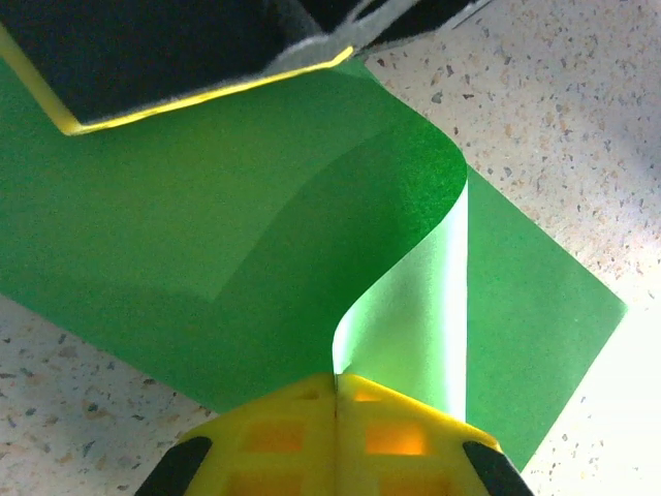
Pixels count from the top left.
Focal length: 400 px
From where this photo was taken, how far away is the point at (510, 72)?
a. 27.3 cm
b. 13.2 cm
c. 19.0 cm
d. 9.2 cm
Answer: b. 13.2 cm
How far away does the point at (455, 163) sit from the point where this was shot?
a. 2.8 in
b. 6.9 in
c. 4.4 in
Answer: c. 4.4 in
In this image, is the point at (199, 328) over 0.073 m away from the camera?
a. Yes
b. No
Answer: a. Yes
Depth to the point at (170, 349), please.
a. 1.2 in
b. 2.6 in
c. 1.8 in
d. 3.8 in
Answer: d. 3.8 in
